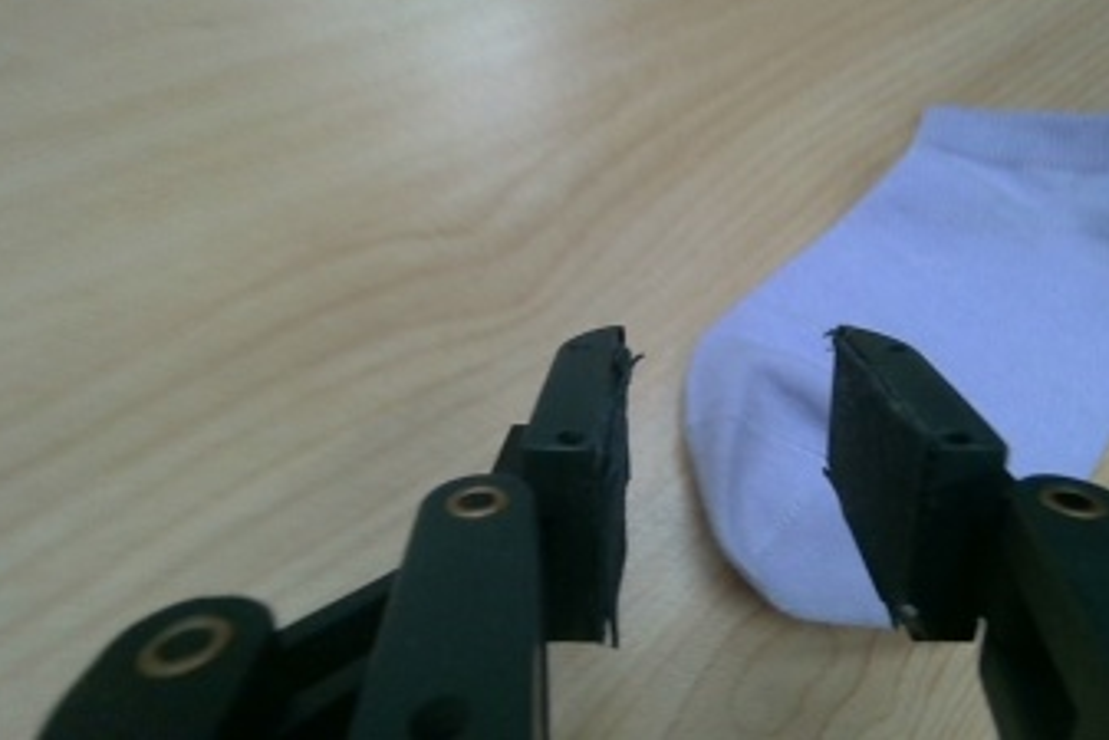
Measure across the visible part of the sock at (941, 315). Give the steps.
Physical size ≈ 8.1 cm
Endpoints: (844, 218), (1090, 465)
Size in the image = √((1090 − 844)² + (465 − 218)²) = 349 px
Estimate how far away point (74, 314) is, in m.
0.149
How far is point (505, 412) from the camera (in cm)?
14.9
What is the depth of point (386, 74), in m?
0.201
